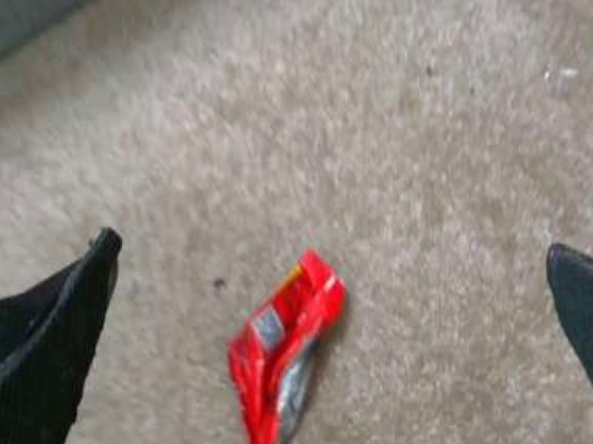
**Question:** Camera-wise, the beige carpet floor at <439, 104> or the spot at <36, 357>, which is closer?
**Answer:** spot at <36, 357>

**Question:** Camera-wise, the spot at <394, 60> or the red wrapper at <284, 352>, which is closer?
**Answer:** red wrapper at <284, 352>

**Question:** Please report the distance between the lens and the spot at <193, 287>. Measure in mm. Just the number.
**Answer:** 267

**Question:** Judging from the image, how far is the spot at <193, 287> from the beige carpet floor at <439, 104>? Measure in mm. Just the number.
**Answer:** 160

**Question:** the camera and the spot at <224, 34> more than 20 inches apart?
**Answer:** Nope

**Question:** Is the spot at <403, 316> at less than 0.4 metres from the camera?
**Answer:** Yep

